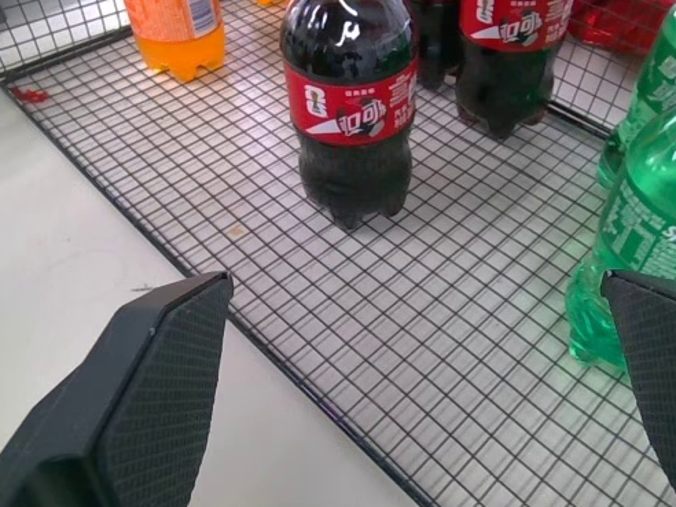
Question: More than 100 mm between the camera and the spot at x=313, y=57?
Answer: Yes

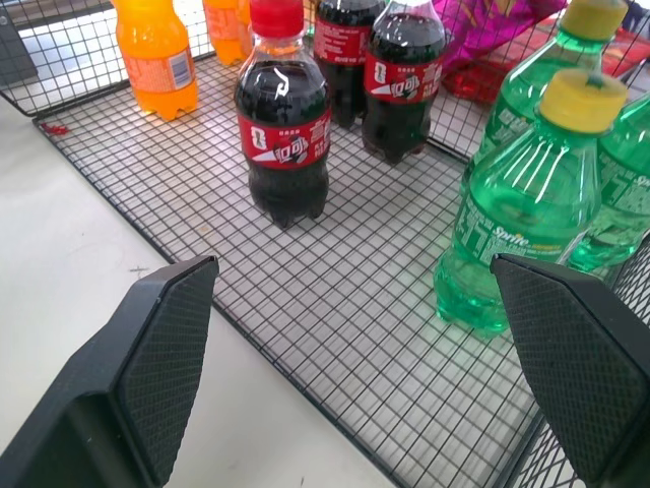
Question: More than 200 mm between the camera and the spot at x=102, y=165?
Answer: Yes

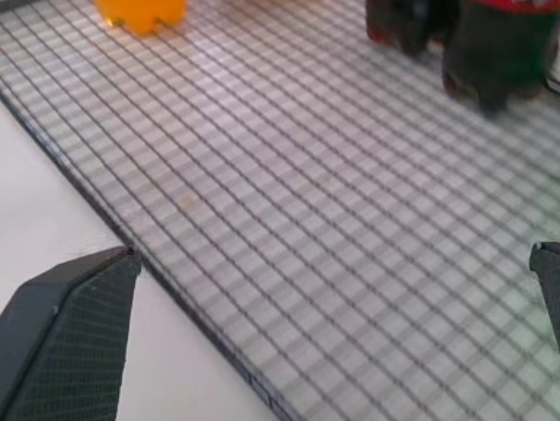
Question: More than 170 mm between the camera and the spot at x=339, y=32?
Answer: Yes

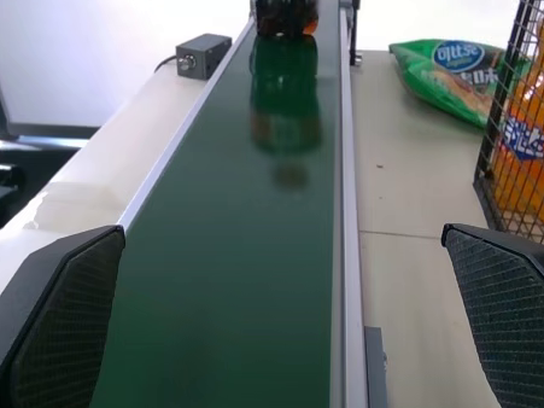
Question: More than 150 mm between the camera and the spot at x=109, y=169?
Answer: Yes

